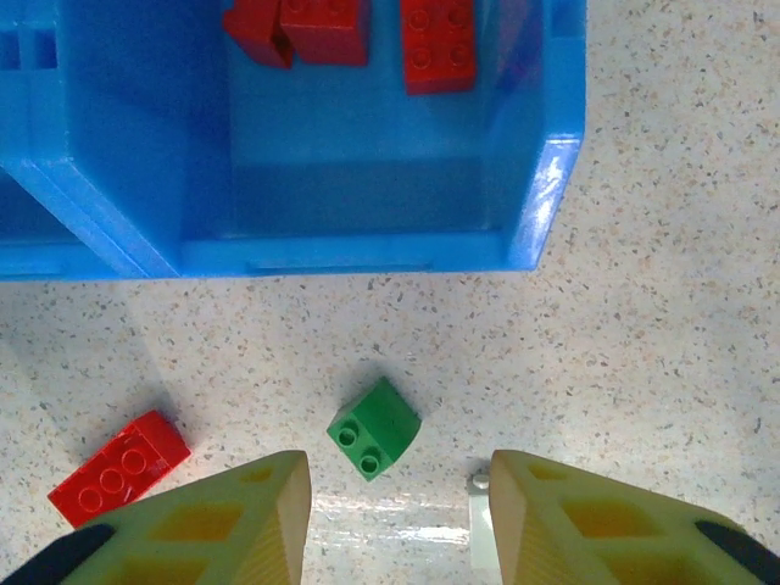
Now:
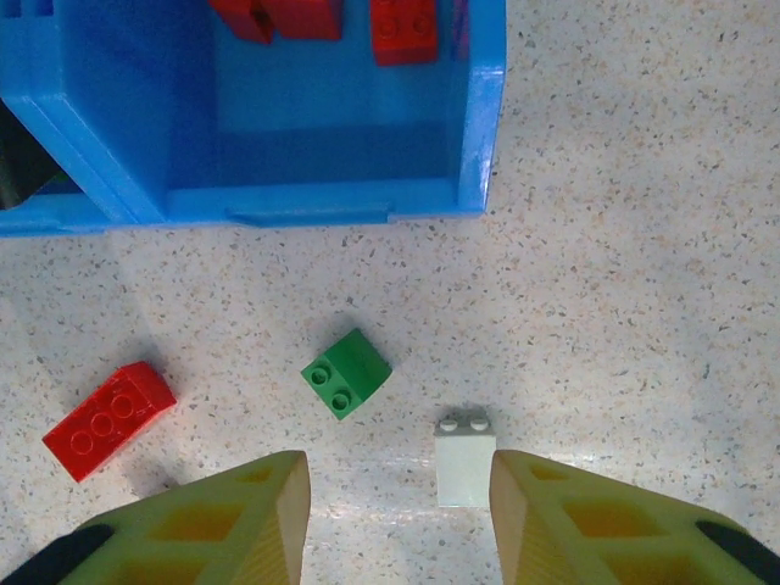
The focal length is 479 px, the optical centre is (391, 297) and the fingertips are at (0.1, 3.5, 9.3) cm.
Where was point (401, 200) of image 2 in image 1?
[442, 255]
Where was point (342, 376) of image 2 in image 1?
[371, 434]
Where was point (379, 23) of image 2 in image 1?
[413, 52]
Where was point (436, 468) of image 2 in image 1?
[469, 526]
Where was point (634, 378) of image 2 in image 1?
[680, 431]
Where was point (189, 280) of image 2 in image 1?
[202, 324]
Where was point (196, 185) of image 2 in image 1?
[214, 236]
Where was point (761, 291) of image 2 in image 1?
out of view
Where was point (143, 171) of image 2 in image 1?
[156, 226]
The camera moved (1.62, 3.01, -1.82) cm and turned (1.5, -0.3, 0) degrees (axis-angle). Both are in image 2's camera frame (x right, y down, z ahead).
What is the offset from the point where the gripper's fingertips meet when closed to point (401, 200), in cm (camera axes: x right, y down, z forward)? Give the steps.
In image 1: (442, 255)
Lens distortion: small
Corrected for the turn = (442, 255) rotated by (-1.5, 0.3, 0) degrees = (444, 268)
Parallax in y = 268 − 200 = 68 px
Pixels from centre = 268 − 297 = -29 px
Depth = (focal length × move down − pixels from centre × move ahead) / parallax = (479 × 3.01 − (-29) × (-1.82)) / 68 = (1441.79 − 52.78) / 68 = 1389.01 / 68 = 20.4 cm
Right of the camera = (x − centre x) × depth / focal length = (401 − 391) × 20.4 / 479 = 0.4 cm
Down from the camera = (y − centre y) × depth / focal length = (200 − 297) × 20.4 / 479 = -4.1 cm
Offset = (right, down, depth) − fingertips = (0.4, -4.1, 20.4) − (0.1, 3.5, 9.3) = (0.3, -7.6, 11.1) cm
Between the fingers? no
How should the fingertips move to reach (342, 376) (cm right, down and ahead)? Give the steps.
In image 1: (371, 434)
Lens distortion: small
Corrected for the turn = (371, 434) rotated by (-1.5, 0.3, 0) degrees = (373, 448)
Parallax in y = 448 − 376 = 72 px
Pixels from centre = 448 − 297 = 151 px
Depth = (focal length × move down − pixels from centre × move ahead) / parallax = (479 × 3.01 − 151 × (-1.82)) / 72 = (1441.79 − (-274.82)) / 72 = 1716.61 / 72 = 23.8 cm
Right of the camera = (x − centre x) × depth / focal length = (342 − 391) × 23.8 / 479 = -2.4 cm
Down from the camera = (y − centre y) × depth / focal length = (376 − 297) × 23.8 / 479 = 3.9 cm
Offset = (right, down, depth) − fingertips = (-2.4, 3.9, 23.8) − (0.1, 3.5, 9.3) = (-2.5, 0.4, 14.5) cm
Between the fingers? no
